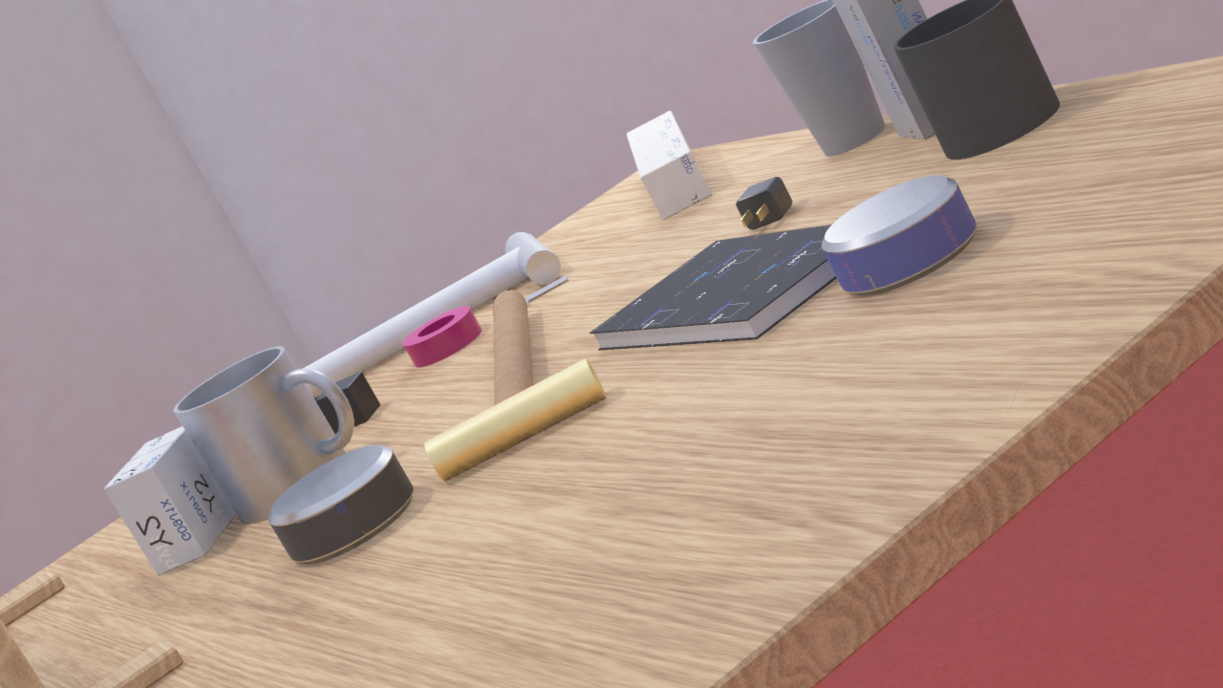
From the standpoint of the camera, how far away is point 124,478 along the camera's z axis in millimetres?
1396

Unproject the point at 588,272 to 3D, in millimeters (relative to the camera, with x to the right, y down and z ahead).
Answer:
(-18, -53, 1601)

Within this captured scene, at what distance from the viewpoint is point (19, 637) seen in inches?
57.05

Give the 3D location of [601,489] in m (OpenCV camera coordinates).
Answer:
(-0.005, 0.077, 1.131)

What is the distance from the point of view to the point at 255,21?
16.995ft

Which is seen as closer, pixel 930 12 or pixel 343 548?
pixel 343 548

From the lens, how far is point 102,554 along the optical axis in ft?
5.078

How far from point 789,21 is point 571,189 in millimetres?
3545

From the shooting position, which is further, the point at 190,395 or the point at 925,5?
the point at 925,5

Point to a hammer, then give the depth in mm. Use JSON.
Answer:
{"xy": [513, 397], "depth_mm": 1280}

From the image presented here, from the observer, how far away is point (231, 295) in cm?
535.1

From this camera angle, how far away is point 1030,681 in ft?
8.525

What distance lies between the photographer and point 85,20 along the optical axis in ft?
17.097

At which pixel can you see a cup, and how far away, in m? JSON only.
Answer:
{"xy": [823, 77], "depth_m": 1.521}

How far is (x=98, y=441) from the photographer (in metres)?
4.759

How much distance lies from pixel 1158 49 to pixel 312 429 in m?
3.471

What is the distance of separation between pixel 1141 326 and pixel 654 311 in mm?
439

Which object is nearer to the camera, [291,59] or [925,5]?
[925,5]

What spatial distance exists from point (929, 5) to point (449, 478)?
11.648ft
